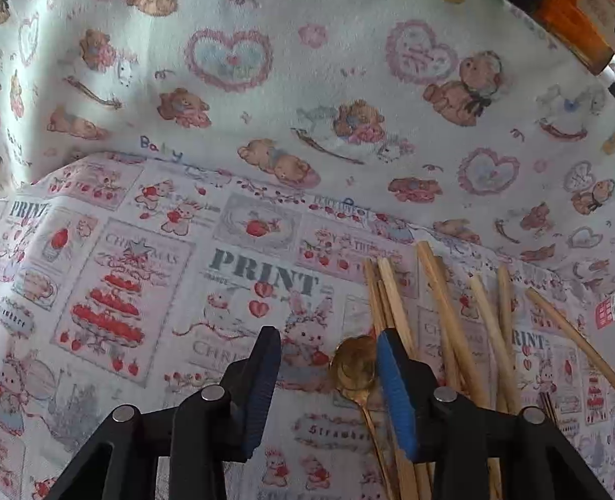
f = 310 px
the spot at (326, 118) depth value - 0.13 meters
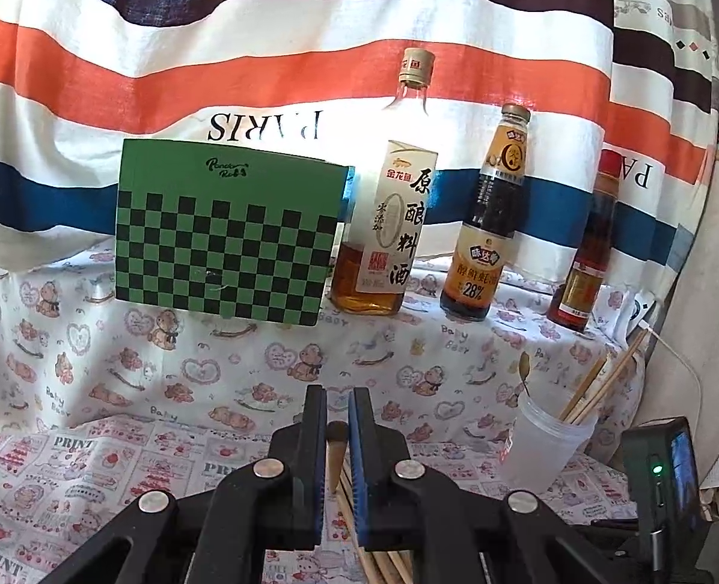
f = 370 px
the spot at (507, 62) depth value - 0.34 meters
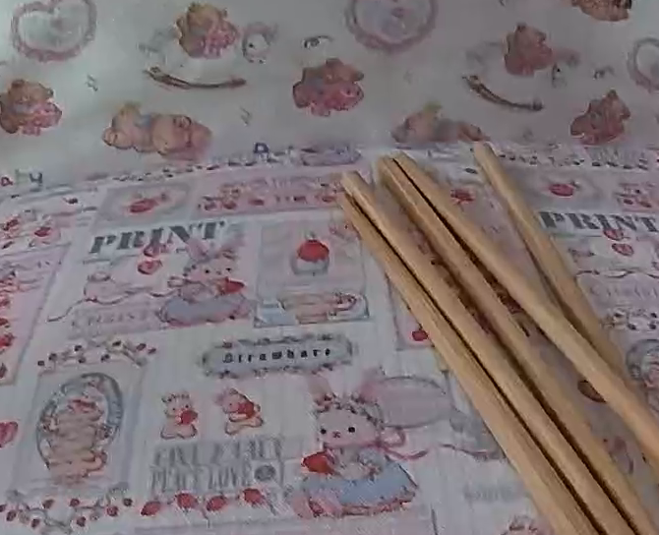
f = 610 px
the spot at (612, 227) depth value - 0.23 meters
